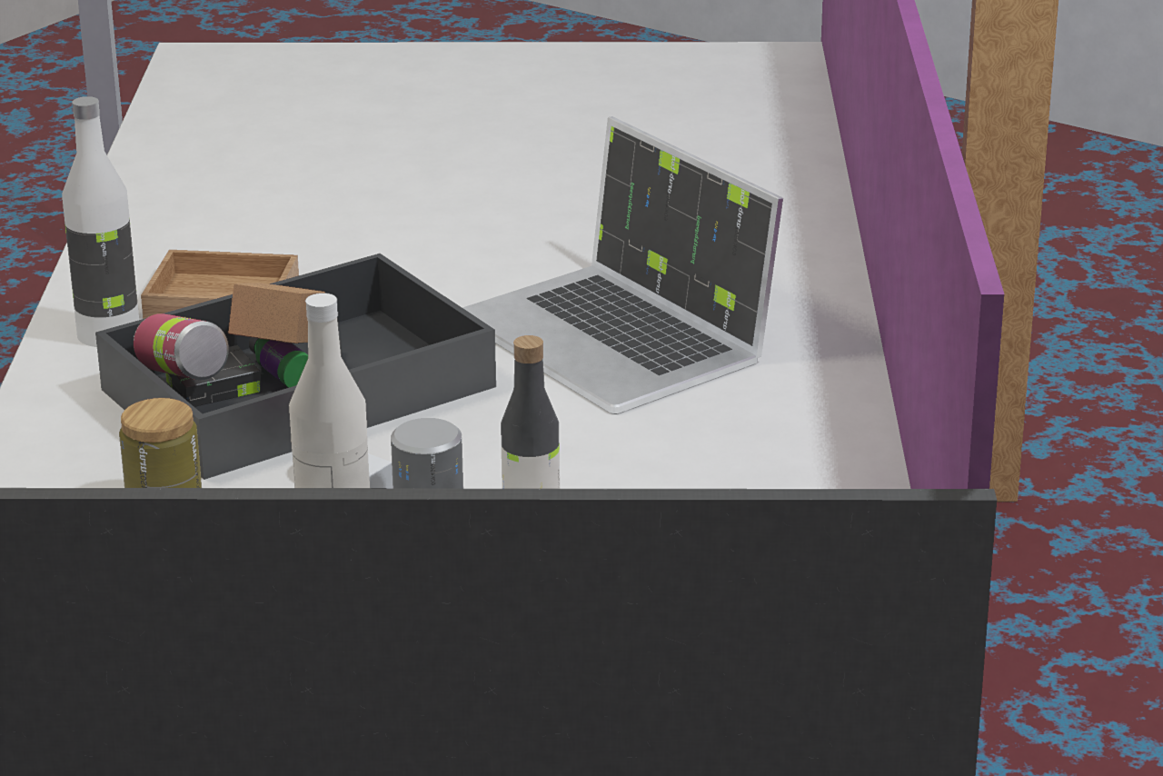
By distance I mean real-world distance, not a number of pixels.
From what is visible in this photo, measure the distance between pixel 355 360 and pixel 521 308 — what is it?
228mm

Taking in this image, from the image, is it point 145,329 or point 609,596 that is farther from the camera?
point 145,329

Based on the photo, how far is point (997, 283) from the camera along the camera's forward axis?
7.462 ft

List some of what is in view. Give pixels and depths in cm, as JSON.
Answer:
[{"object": "bottle", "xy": [280, 359], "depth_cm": 299.8}, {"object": "box", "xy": [223, 383], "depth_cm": 297.7}]

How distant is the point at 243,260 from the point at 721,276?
2.052ft

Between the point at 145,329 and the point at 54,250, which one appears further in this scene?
the point at 54,250

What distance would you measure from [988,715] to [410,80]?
1273 millimetres

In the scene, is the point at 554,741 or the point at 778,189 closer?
the point at 554,741

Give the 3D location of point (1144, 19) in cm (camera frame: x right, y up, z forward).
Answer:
(120.4, 78.8, 554.3)

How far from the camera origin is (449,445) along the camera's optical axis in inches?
105.10

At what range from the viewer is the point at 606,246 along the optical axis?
10.687ft

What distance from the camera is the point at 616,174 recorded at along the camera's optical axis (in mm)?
3217

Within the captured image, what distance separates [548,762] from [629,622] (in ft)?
0.57

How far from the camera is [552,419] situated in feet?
8.64

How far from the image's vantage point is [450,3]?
6502mm

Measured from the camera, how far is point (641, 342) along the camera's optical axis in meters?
3.09

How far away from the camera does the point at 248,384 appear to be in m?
2.99

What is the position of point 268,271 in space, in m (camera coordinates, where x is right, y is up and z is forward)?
(-0.396, 0.148, 3.280)
